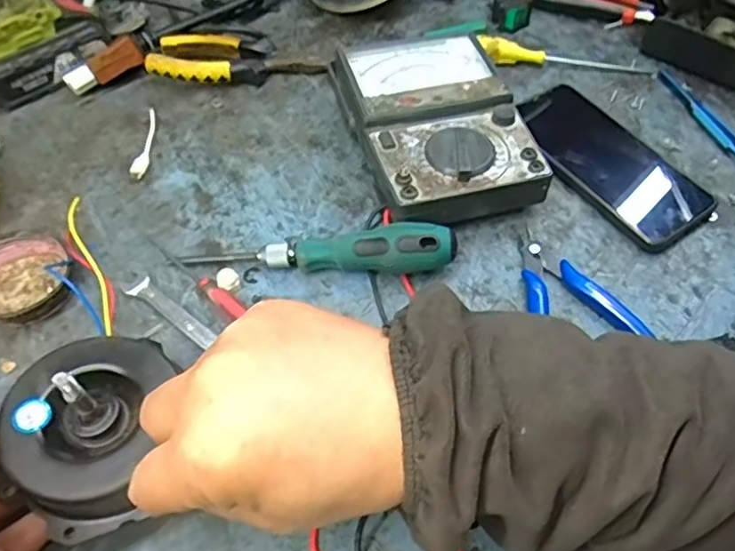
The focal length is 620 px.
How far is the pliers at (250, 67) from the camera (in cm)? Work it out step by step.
Edge pixels: (143, 62), (329, 66)
Physical size across the line of sight ≈ 15.2 cm
Size in pixels = √((329 − 143)² + (66 − 62)²) = 186 px
Distance = focal length × physical size ÷ size in pixels = 620 × 15.2 ÷ 186 = 50.7 cm
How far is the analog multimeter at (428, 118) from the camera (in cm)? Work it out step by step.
Edge pixels: (402, 41), (481, 218)
Physical size across the line of sight ≈ 14.2 cm
Size in pixels = √((481 − 402)² + (218 − 41)²) = 194 px
Distance = focal length × physical size ÷ size in pixels = 620 × 14.2 ÷ 194 = 45.4 cm
